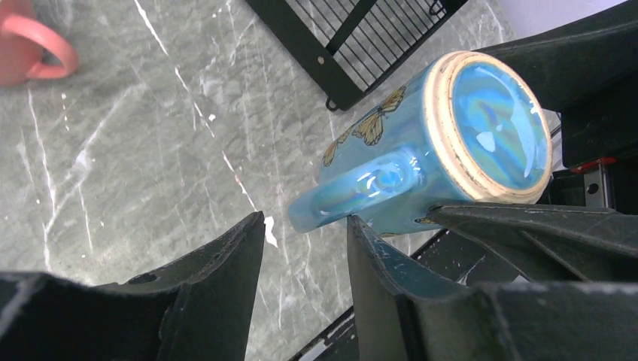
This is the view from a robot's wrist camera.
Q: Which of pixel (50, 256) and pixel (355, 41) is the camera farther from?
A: Pixel (355, 41)
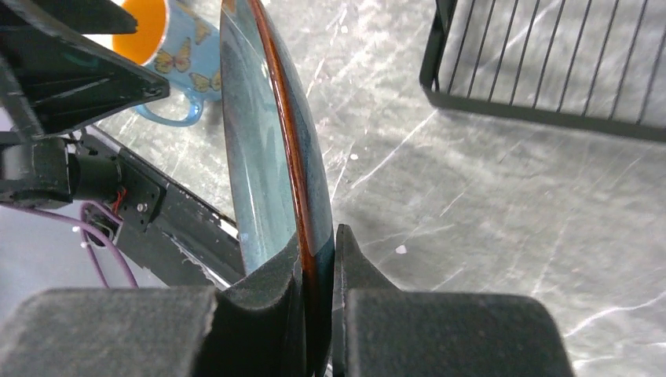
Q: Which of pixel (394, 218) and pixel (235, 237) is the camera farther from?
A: Pixel (235, 237)
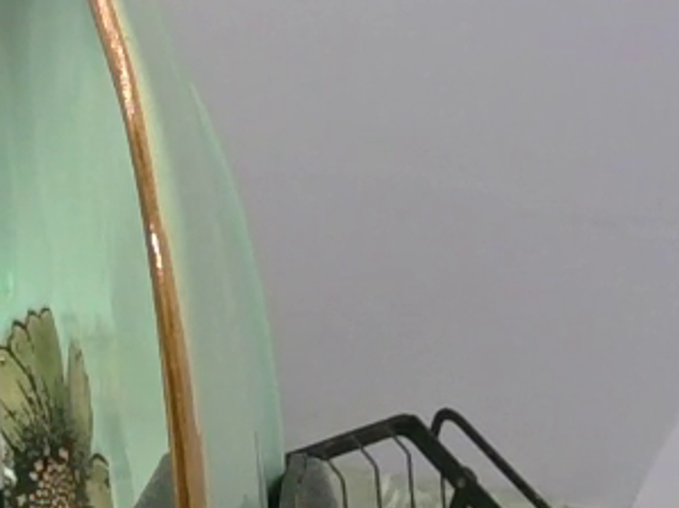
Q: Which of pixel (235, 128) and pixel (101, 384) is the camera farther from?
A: Pixel (235, 128)
